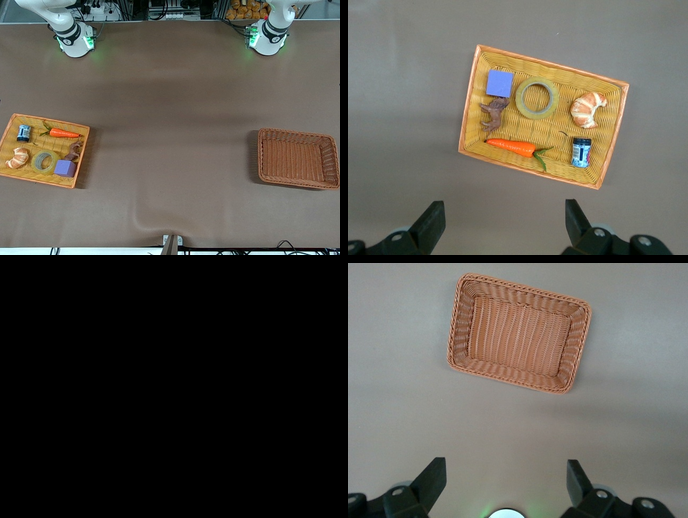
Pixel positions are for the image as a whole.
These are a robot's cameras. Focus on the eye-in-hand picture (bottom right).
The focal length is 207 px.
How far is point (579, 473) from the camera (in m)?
0.13
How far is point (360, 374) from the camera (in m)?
0.63
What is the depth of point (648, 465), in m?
0.66
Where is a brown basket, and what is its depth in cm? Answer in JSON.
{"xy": [457, 332], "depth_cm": 54.5}
